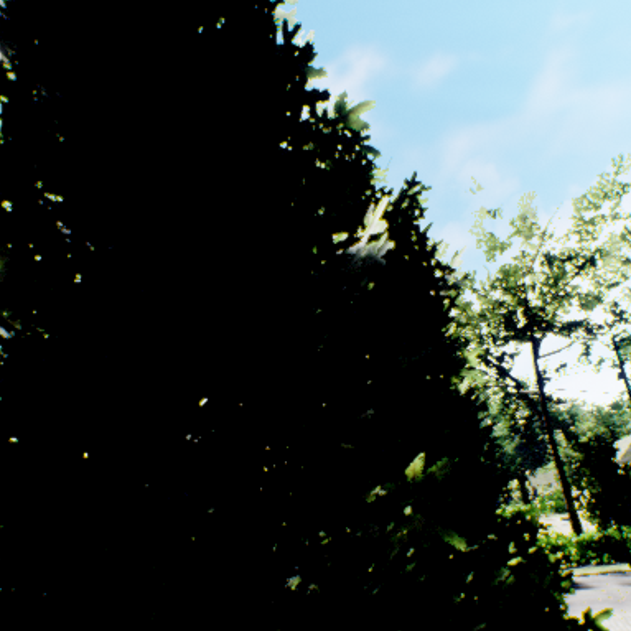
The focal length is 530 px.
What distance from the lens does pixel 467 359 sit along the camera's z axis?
28.9 feet

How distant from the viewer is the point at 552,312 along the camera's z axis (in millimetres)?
35311

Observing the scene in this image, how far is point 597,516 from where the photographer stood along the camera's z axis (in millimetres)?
27834

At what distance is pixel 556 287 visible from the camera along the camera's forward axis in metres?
34.0

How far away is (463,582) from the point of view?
2040 mm

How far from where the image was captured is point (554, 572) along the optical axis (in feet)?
19.1

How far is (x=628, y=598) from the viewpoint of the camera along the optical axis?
20639mm

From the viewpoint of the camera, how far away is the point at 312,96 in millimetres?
2841

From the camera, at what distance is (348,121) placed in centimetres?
366
